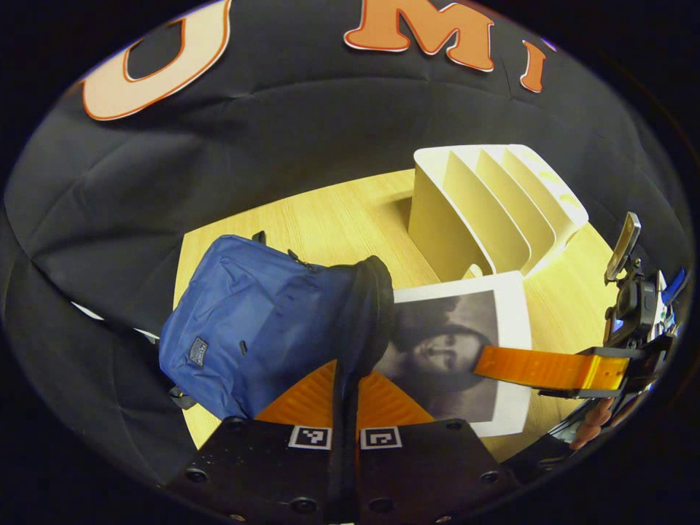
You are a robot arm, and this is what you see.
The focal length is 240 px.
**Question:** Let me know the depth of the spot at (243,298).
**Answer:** about 0.30 m

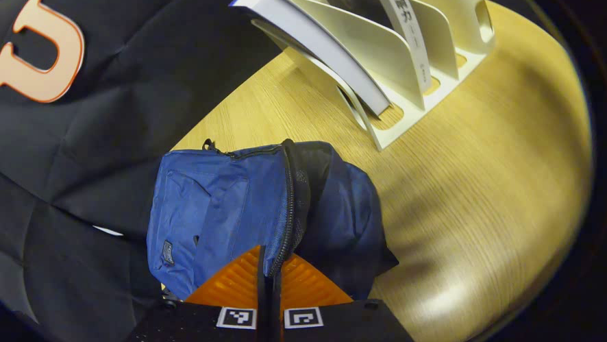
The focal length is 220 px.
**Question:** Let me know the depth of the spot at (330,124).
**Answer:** about 0.35 m

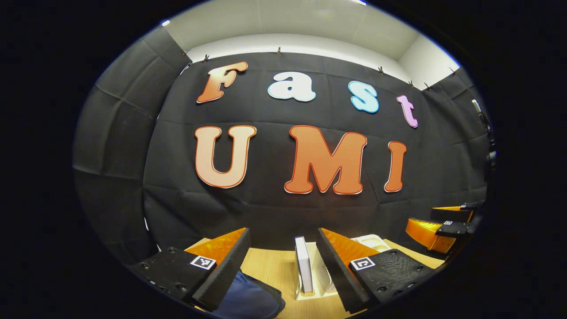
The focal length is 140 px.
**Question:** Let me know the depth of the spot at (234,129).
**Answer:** about 0.61 m

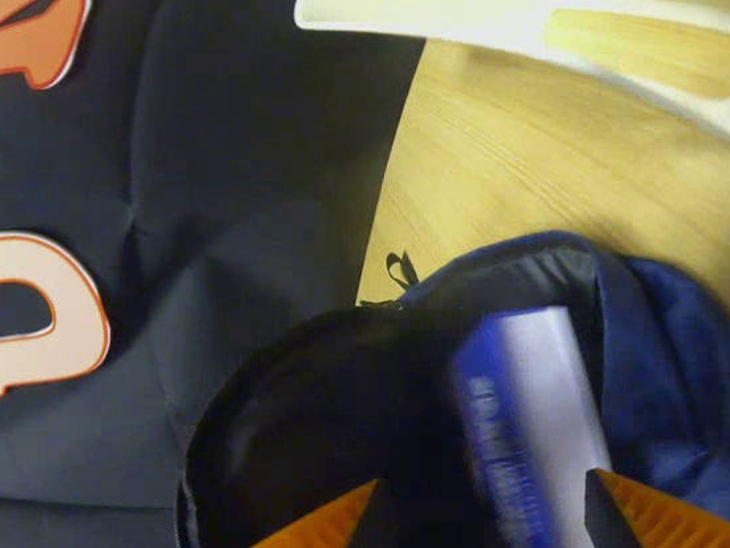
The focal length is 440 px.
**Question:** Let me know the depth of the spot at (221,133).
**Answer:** about 0.41 m

